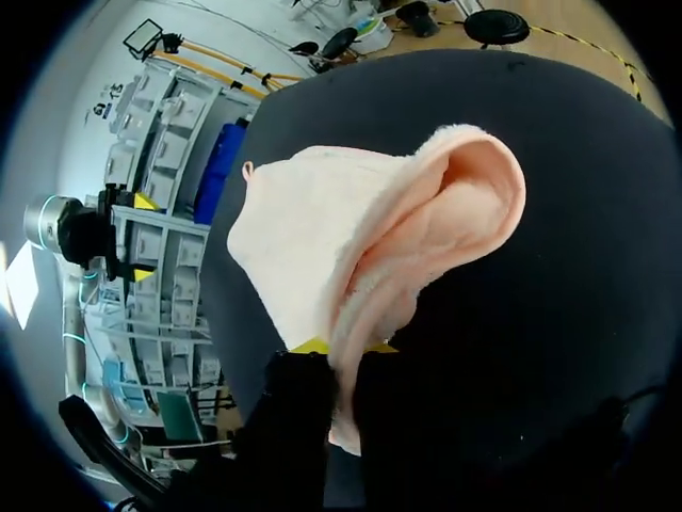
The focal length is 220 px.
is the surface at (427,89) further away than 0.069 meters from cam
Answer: Yes
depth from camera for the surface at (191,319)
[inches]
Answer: About 79.4 inches
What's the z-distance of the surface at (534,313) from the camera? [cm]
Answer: About 9.3 centimeters
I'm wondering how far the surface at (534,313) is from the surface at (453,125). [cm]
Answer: About 14.9 centimeters
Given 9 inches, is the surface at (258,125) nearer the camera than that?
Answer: No
